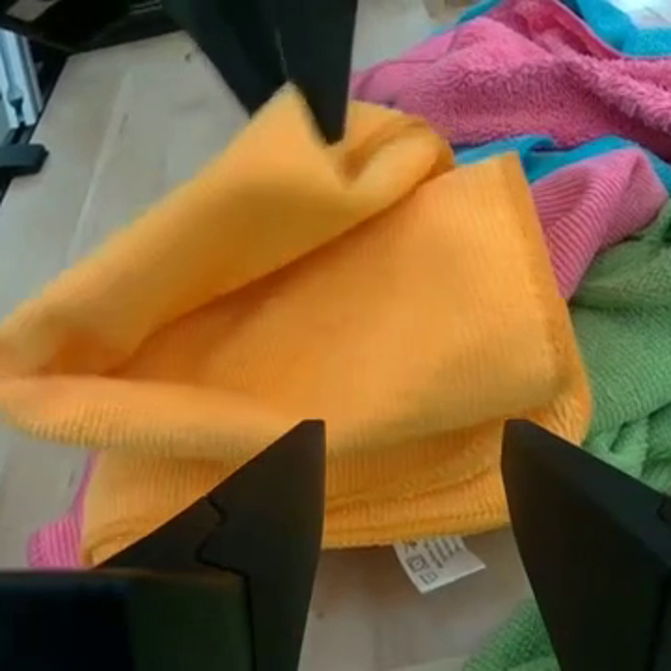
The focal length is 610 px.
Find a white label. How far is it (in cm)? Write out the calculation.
Pixel: (438, 560)
Endpoints: (405, 571), (465, 545)
Apparent size = √((465 − 405)² + (571 − 545)²) = 65 px
Actual size ≈ 2.0 cm
Distance from the camera = focal length × actual size / apparent size = 610 × 2.0 / 65 = 18.8 cm
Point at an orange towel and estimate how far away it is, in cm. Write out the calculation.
Pixel: (327, 287)
Endpoints: (87, 559), (529, 195)
Apparent size = √((529 − 87)² + (559 − 195)²) = 573 px
Actual size ≈ 16.5 cm
Distance from the camera = focal length × actual size / apparent size = 610 × 16.5 / 573 = 17.6 cm
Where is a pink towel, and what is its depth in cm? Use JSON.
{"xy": [517, 75], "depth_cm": 26.9}
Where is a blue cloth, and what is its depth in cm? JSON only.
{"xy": [543, 157], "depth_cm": 24.2}
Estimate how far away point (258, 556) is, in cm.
6.1
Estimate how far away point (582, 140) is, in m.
0.256
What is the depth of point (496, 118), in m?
0.275
